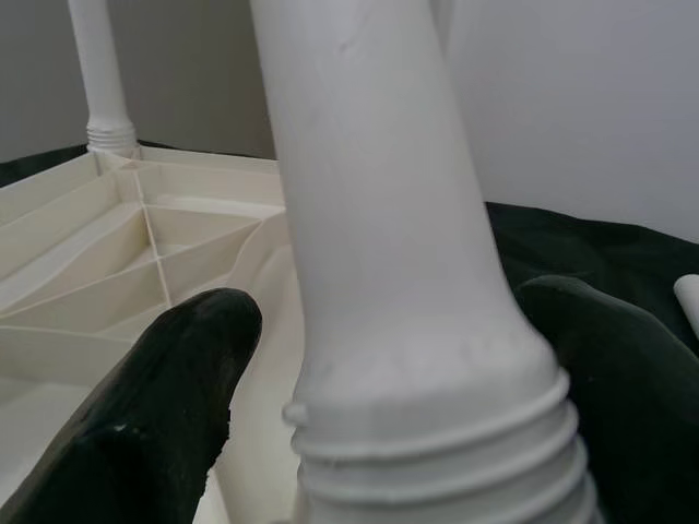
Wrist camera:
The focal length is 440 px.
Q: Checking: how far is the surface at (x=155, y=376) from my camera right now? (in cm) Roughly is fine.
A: Roughly 6 cm
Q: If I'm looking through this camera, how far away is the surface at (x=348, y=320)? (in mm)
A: Roughly 65 mm
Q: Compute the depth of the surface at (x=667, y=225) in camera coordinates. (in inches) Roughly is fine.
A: Roughly 17 in
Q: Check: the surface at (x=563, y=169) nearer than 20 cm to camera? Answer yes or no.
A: No
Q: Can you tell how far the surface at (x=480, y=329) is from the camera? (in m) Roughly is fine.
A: Roughly 0.07 m
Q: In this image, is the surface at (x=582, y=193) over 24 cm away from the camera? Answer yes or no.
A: Yes
